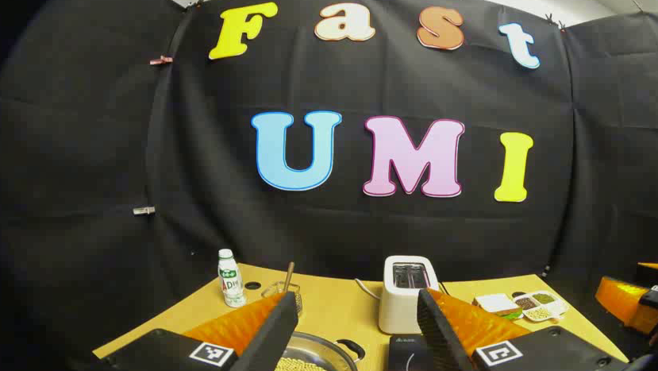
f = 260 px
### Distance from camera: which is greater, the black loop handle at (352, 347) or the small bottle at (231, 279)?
The small bottle.

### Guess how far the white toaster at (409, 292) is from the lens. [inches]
19.3 inches.

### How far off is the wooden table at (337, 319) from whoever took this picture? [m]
It's about 0.618 metres away.

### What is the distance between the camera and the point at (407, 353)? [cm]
Looks like 39.6 centimetres.

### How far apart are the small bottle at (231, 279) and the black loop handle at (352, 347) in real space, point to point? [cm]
My estimate is 37.7 centimetres.

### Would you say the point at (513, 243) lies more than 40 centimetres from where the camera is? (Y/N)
Y.

